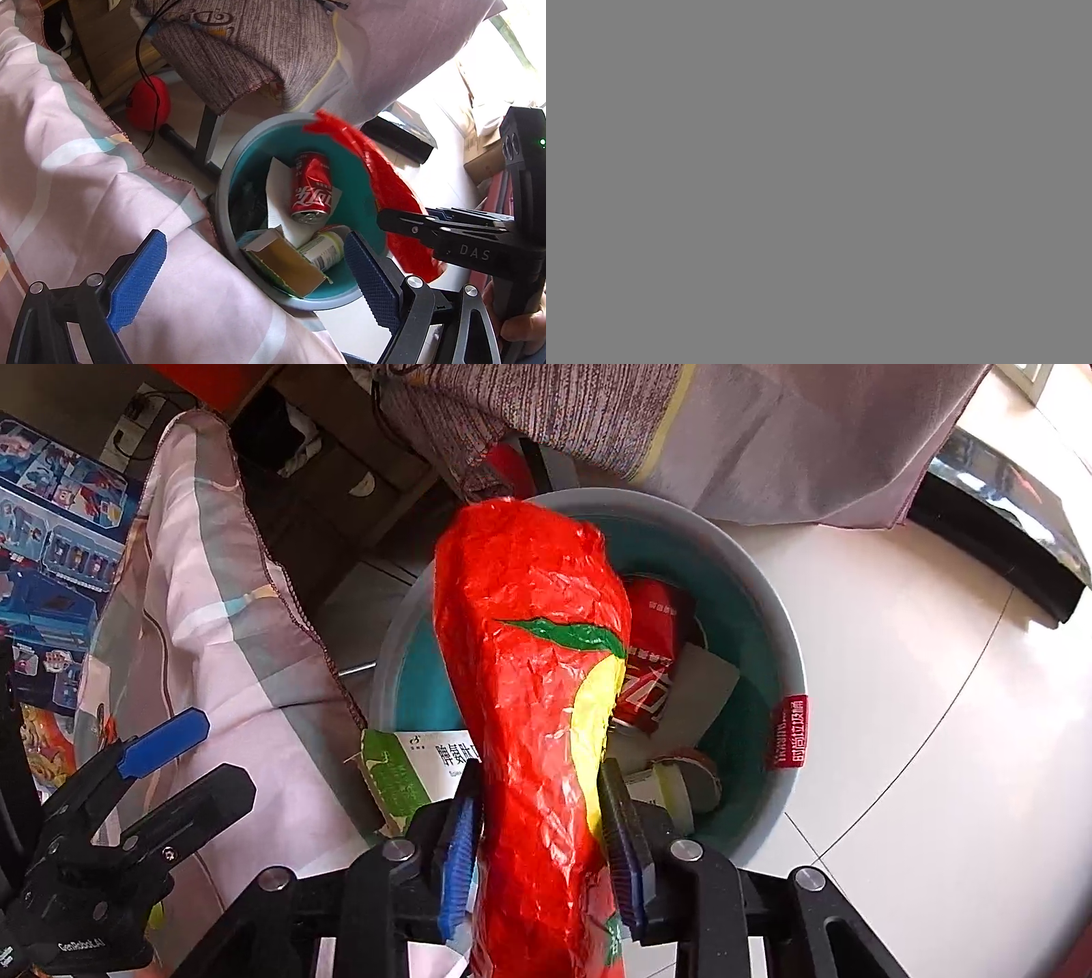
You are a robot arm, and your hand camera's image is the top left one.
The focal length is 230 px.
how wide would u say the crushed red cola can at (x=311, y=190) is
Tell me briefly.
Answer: Approximately 2.2 inches.
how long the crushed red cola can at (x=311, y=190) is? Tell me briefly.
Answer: 4.0 inches, roughly.
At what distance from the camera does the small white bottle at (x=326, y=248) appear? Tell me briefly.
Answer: I'd say 11.7 inches.
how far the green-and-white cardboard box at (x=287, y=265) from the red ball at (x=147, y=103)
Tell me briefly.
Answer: It's about 22.7 inches.
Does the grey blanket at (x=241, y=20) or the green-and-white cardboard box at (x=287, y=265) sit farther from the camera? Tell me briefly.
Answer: The grey blanket lies farther out.
